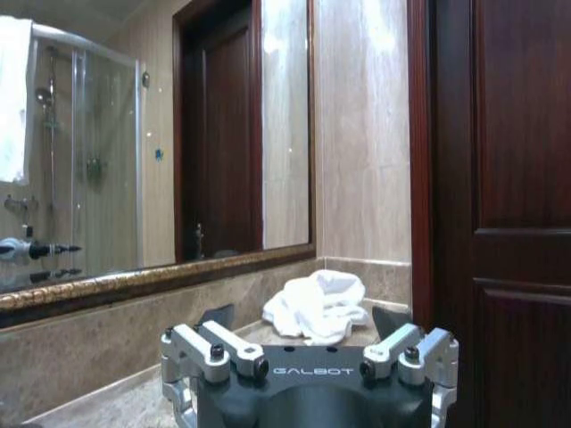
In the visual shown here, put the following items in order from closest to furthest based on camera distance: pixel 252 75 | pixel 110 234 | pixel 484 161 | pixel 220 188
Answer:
pixel 484 161
pixel 252 75
pixel 220 188
pixel 110 234

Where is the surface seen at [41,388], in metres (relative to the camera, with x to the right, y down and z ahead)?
(-0.432, 0.224, 0.501)

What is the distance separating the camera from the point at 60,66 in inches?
76.59

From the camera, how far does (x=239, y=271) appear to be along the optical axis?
882mm

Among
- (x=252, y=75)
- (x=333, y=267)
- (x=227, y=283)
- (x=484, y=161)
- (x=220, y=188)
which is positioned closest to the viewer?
(x=227, y=283)

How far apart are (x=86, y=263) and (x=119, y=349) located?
186.0 centimetres

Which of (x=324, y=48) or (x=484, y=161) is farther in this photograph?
(x=324, y=48)

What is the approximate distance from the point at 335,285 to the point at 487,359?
63.4 centimetres

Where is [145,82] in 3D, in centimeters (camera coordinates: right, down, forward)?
(-108.1, -75.8, 216.4)

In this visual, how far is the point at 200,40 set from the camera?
1956 mm

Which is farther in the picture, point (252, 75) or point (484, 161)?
point (252, 75)

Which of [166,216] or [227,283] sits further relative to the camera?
[166,216]

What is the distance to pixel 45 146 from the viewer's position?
1.89m

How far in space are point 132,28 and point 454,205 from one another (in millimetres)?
2458

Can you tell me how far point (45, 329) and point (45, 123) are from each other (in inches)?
75.88

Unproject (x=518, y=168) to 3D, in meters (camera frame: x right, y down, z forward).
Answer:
(0.783, -0.126, 0.987)

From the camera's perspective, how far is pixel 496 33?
1.02 m

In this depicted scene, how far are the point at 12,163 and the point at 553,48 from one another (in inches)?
98.89

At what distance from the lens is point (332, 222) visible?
129.0 centimetres

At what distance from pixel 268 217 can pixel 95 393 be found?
1008 mm

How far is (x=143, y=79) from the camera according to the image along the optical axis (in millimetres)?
2170

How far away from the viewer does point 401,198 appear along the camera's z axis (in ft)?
3.69

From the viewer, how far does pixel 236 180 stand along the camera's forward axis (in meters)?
1.75
